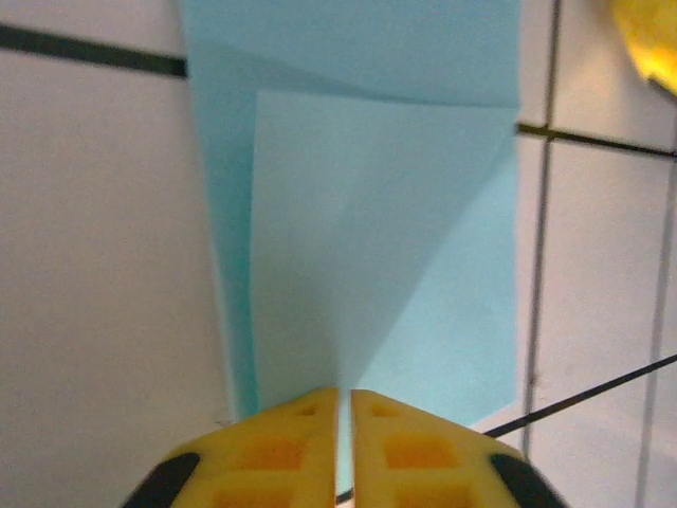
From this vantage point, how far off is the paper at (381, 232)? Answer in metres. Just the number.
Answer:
0.106
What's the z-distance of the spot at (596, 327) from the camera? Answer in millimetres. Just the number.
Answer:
169
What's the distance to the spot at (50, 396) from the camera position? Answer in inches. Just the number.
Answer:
2.8
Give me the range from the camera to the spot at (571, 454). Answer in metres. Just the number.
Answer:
0.169
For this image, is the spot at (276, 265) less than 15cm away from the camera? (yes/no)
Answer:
yes
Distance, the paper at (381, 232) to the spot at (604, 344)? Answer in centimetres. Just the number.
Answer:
12.9
